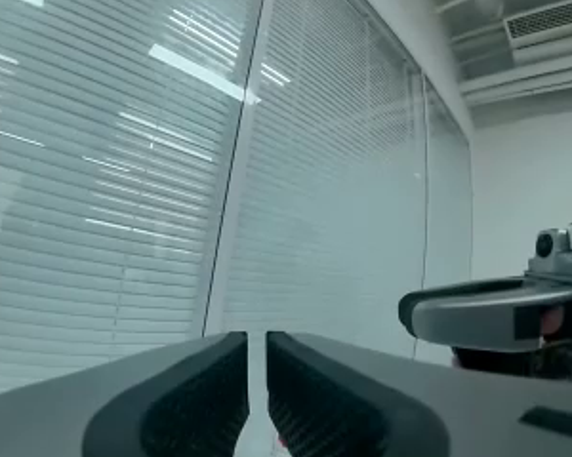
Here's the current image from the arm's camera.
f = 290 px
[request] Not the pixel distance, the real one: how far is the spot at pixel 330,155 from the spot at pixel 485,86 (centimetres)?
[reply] I'd say 212.9 cm.
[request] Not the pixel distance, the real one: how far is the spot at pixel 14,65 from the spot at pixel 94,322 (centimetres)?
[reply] I'd say 43.7 cm.
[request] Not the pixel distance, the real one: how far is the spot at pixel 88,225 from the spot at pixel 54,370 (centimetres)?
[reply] I'd say 24.9 cm.
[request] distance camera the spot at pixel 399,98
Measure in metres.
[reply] Roughly 1.217 m.
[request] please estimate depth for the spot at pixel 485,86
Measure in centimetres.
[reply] The spot at pixel 485,86 sits about 199.6 cm away.
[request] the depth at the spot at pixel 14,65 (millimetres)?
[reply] It's about 278 mm away.
